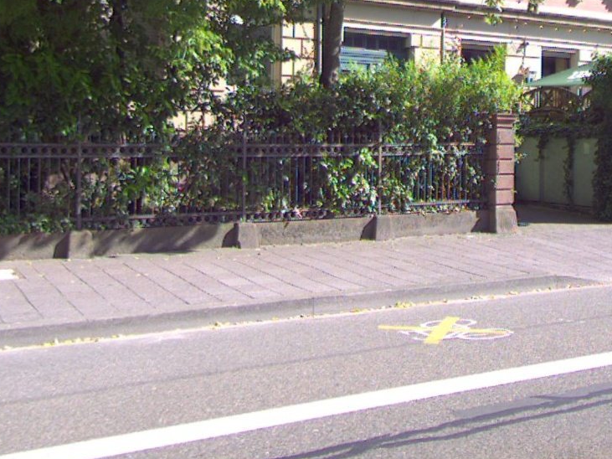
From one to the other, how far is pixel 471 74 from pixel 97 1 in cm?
519

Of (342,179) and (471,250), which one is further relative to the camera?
(342,179)

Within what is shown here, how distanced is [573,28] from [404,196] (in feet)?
37.7

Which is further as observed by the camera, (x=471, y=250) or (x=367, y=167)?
(x=367, y=167)

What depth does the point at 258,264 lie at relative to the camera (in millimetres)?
8733

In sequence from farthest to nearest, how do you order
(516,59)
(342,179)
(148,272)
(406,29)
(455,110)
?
(516,59) → (406,29) → (455,110) → (342,179) → (148,272)

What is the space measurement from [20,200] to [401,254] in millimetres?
4316

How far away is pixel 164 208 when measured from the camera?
975 centimetres

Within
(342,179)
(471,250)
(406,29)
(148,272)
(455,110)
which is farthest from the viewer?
(406,29)

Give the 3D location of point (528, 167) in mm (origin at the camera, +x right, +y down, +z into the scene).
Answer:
(4189, -1097, 15271)

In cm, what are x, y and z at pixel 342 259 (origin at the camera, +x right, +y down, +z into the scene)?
(41, 30, 913)

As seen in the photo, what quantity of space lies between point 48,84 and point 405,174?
190 inches

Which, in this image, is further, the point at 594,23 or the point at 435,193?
the point at 594,23

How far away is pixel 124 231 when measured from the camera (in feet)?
31.0

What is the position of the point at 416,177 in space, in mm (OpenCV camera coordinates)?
(1555, -696, 11507)

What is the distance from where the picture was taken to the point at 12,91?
30.2 ft

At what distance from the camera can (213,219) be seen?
9979 millimetres

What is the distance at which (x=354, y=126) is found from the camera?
446 inches

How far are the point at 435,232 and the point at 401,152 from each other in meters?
2.62

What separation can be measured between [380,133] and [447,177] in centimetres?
134

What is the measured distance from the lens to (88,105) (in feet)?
30.3

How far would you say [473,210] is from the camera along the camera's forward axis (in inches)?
466

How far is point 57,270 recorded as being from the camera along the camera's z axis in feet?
27.0
